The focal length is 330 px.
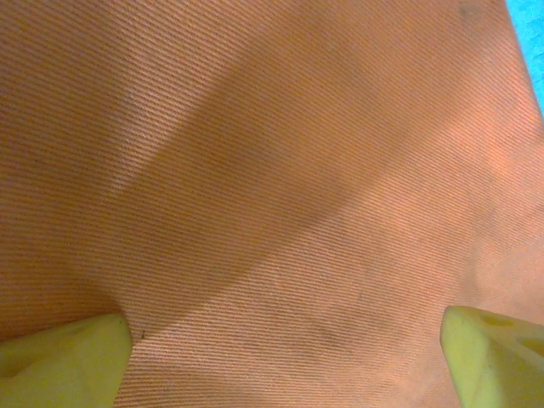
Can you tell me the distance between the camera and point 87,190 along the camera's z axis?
0.272 ft

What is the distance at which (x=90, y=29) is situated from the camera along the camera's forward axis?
0.078 metres

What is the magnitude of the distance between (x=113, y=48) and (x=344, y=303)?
0.111m

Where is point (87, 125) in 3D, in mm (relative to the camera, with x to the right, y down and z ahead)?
(-46, -19, 80)

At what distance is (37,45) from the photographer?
73 millimetres

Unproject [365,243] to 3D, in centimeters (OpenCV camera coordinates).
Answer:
(3.4, 1.5, 12.5)

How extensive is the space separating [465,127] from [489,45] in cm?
3.3

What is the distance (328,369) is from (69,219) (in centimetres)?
10.6

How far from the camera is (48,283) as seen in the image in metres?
0.083

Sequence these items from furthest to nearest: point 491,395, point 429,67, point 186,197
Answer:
point 429,67, point 186,197, point 491,395

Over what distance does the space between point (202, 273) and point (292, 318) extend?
38 millimetres

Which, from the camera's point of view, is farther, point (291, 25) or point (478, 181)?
point (478, 181)

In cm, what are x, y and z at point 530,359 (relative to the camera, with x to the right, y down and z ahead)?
(4.9, 3.0, 6.3)

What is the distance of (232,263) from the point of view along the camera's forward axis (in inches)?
4.08

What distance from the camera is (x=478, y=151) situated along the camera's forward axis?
143 mm

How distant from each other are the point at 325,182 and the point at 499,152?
0.093 meters

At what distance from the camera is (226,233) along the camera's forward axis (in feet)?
0.332

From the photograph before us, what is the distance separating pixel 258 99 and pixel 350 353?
4.08 inches

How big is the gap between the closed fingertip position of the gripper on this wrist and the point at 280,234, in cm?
2.9

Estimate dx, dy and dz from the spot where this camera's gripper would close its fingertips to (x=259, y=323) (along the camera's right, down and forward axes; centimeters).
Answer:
(-0.7, 0.6, 1.8)

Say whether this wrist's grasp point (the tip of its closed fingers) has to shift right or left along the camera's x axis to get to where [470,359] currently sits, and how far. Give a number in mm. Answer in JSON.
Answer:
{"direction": "right", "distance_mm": 46}

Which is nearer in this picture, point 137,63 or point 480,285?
point 137,63

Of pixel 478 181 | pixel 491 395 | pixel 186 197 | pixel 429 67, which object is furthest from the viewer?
pixel 478 181

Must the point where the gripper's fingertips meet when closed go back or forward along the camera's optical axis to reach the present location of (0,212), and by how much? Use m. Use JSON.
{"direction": "back", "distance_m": 0.018}

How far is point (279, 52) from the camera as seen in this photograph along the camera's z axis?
0.325 ft

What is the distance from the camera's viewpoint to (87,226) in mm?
84

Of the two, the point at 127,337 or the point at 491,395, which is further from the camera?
the point at 127,337
